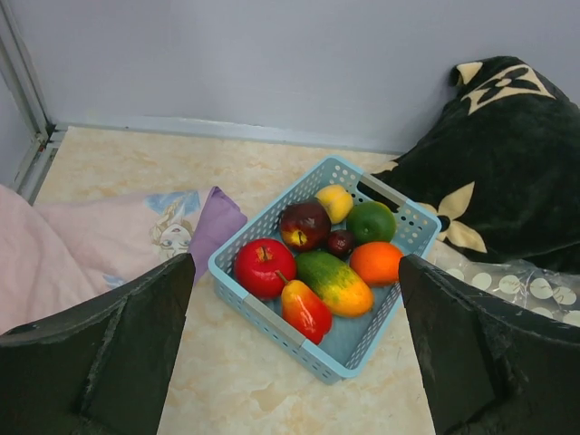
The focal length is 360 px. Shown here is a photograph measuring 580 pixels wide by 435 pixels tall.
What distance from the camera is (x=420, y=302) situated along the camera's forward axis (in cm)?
12.3

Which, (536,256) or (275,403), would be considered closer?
(275,403)

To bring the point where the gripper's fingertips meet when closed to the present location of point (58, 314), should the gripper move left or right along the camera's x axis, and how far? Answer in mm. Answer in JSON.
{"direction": "left", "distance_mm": 60}

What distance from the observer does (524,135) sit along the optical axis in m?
0.540

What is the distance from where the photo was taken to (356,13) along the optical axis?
0.574 metres

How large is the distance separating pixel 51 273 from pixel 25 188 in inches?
8.72

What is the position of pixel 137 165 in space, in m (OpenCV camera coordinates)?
(-0.265, -0.089, 0.594)

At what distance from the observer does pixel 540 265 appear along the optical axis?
1.835ft

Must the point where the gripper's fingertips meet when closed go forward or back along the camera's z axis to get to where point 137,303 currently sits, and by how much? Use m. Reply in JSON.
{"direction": "back", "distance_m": 0.050}

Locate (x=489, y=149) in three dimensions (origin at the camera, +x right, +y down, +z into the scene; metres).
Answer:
(0.305, -0.108, 0.550)

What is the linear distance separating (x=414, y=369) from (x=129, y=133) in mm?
605

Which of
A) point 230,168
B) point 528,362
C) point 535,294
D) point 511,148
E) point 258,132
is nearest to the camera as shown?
point 528,362

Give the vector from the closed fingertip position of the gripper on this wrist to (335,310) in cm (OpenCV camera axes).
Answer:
(5.2, 9.9, 30.4)

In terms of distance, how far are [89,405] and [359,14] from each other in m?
0.643

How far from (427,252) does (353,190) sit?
161mm

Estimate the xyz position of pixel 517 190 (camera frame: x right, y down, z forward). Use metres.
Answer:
(0.343, -0.042, 0.538)

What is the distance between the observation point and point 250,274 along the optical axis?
43.4 centimetres

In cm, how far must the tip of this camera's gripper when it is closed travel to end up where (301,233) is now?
35.0

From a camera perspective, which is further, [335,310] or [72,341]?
[335,310]

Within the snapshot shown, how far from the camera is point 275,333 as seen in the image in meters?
0.423

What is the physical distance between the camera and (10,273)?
15.62 inches

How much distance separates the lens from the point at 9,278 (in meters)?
0.394

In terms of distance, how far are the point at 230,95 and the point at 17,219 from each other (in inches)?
15.49

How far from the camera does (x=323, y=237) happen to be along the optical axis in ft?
1.679

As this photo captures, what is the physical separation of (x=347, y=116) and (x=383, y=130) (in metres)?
0.094

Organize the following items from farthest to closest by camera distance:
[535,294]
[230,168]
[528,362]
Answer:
[230,168] > [535,294] > [528,362]
